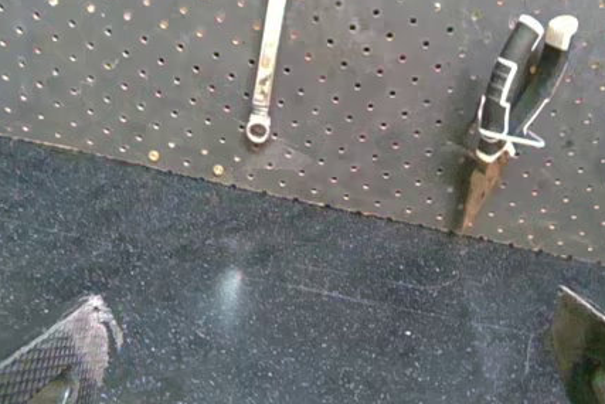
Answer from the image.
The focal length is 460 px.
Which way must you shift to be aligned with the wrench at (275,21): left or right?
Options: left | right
left
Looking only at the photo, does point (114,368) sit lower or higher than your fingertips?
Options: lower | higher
lower
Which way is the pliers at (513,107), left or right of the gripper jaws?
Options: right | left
right
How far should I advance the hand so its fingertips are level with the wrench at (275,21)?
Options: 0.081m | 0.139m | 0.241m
0.241m
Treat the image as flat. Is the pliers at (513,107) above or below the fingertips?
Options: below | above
above
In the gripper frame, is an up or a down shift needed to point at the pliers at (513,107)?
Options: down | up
down
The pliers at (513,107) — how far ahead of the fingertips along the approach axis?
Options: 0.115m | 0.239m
0.239m
